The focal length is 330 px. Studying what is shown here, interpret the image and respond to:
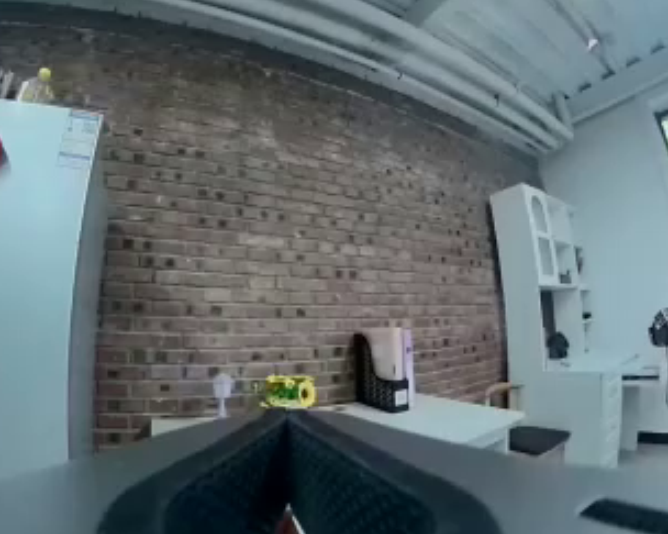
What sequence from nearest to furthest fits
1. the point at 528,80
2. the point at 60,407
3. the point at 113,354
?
the point at 60,407 < the point at 113,354 < the point at 528,80

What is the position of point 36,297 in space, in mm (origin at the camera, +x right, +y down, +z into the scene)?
(-546, 69, 472)

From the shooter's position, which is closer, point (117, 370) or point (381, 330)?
point (117, 370)

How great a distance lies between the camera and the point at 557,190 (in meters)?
3.072

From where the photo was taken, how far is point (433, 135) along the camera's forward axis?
227.9 cm

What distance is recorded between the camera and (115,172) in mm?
1137

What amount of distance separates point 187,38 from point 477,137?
7.652 ft

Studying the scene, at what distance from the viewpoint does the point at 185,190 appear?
50.66 inches

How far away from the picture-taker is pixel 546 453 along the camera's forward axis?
1595mm

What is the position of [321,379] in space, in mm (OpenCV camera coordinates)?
(-47, 506, 1469)

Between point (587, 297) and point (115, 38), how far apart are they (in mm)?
4045

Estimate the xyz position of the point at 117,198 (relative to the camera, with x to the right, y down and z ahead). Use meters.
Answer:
(-0.854, -0.264, 1.128)

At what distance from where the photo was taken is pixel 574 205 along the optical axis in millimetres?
2933

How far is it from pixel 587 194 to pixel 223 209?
3.309m

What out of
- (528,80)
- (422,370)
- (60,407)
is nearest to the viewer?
(60,407)

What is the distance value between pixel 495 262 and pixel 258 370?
185.6 cm

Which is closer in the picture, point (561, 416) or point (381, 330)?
point (381, 330)

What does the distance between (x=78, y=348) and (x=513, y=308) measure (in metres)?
2.346

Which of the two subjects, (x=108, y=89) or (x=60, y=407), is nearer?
(x=60, y=407)

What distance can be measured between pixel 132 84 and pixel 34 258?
117.1 cm

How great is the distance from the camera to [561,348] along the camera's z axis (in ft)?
7.986

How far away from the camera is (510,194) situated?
222.5 cm

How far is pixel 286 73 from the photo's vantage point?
169.0cm
